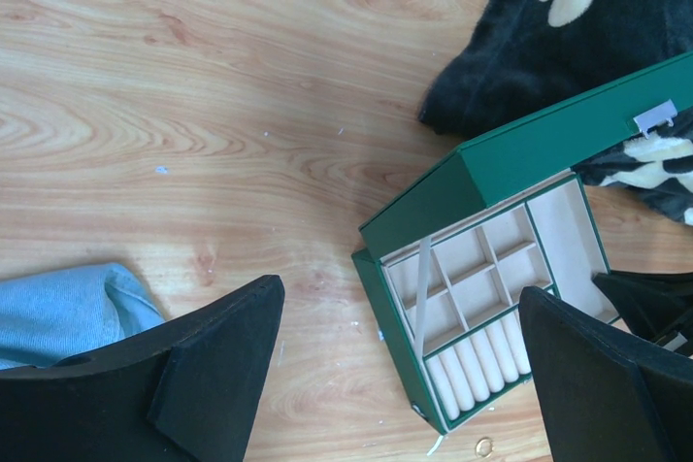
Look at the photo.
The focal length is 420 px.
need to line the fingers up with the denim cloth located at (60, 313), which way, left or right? That's left.
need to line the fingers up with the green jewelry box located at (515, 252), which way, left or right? That's right.
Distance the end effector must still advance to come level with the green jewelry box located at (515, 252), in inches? 6.4 in along the approach axis.
